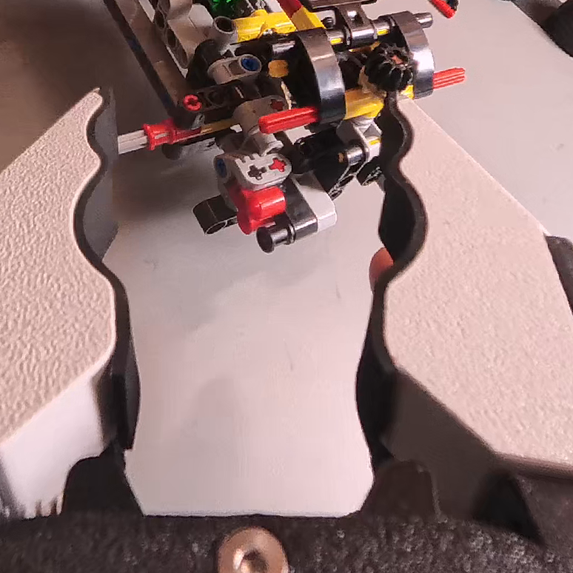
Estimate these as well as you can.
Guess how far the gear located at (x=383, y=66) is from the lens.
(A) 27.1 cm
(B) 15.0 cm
(B) 15.0 cm
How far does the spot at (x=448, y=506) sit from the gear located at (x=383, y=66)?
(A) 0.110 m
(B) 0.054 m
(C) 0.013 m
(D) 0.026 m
(A) 0.110 m
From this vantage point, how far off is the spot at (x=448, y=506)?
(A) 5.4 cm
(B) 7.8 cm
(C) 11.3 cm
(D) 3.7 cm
(B) 7.8 cm
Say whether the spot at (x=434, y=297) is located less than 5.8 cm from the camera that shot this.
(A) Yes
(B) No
(B) No
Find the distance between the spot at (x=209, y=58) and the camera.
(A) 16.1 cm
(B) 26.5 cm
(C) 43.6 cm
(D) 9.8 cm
(A) 16.1 cm
